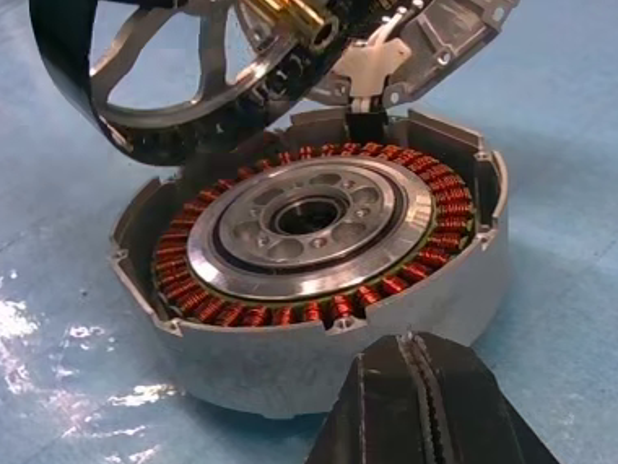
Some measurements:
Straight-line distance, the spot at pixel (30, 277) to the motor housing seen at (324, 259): 129 millimeters.
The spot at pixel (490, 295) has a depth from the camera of 147 millimeters.
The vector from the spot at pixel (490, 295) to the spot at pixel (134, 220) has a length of 96 millimeters.
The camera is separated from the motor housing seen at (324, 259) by 149 millimeters.
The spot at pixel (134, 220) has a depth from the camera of 177 millimeters.
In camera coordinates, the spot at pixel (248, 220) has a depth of 170 millimeters.
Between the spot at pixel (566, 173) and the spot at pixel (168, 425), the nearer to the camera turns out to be the spot at pixel (168, 425).
